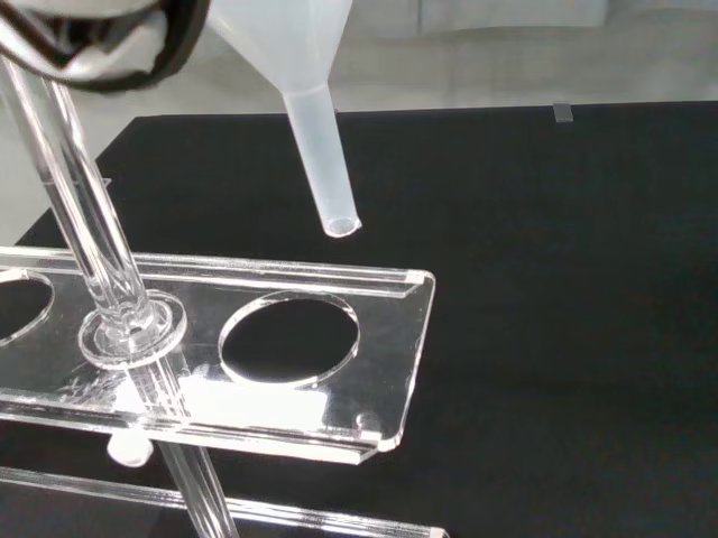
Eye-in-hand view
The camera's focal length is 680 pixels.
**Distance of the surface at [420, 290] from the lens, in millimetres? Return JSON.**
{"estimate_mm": 235}

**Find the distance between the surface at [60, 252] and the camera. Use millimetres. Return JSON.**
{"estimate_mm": 273}

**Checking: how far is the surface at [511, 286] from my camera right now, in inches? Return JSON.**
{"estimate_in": 20.4}

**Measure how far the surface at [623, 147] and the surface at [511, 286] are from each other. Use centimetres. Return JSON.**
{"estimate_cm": 23.8}

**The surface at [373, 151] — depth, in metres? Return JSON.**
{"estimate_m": 0.706}

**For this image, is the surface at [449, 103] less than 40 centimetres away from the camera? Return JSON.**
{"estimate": false}

